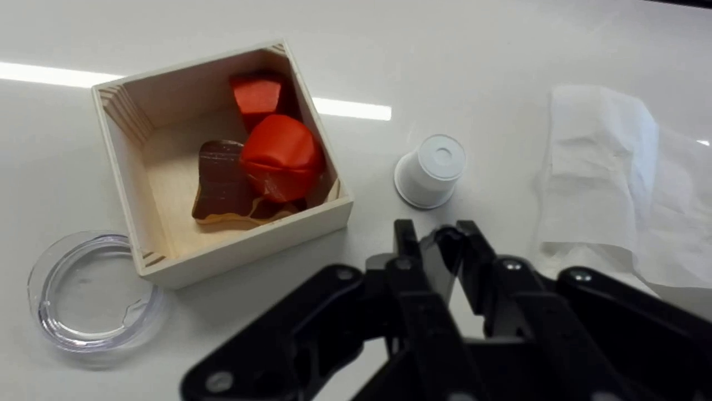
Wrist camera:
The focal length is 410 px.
(1) At what distance from the camera does the spoon handle near 441,267 appear, in centimetres? Round it.
Solution: Close to 17 cm.
(2) In terms of distance from the camera, by what margin does the point at 644,220 exceed the point at 171,81, in centimetres? Round it.
Solution: 6 cm, approximately.
(3) How far is the point at 573,377 from me, looking through this camera, in centimetres? Round it.
Solution: 7 cm.
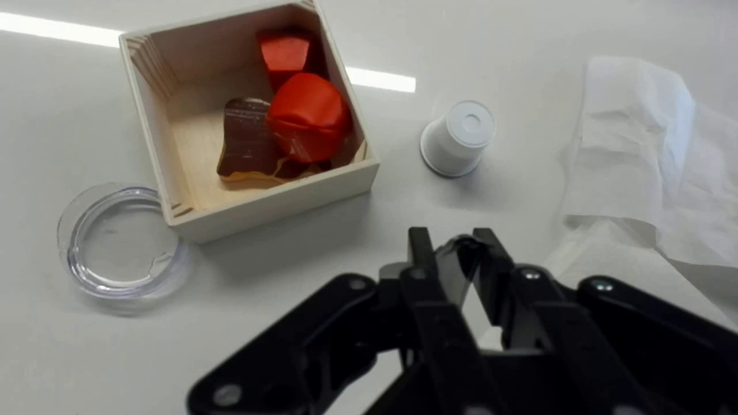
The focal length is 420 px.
(4) At what distance from the camera does the point at 420,251 appear, in centimetres? Round it.
Solution: Close to 15 cm.
(5) In terms of distance from the camera, by what margin does the point at 601,230 exceed the point at 268,337, in centimetres? Round it.
Solution: 22 cm, approximately.
(6) How far is the point at 56,263 from me, looking through this camera, in centimetres? Round it.
Solution: 29 cm.
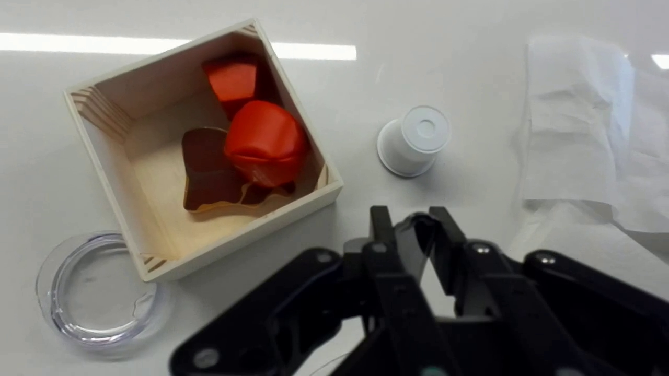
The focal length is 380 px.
(7) At what distance from the camera does the white capsule near 418,138 appear, in centimetres? Round it.
Solution: Close to 27 cm.
(8) In terms of distance from the camera, by what margin does the point at 518,48 exceed the point at 267,197, in centimetres? Round it.
Solution: 6 cm, approximately.
(9) How far is the point at 603,166 from me, looking through this camera, in centimetres? Round it.
Solution: 30 cm.
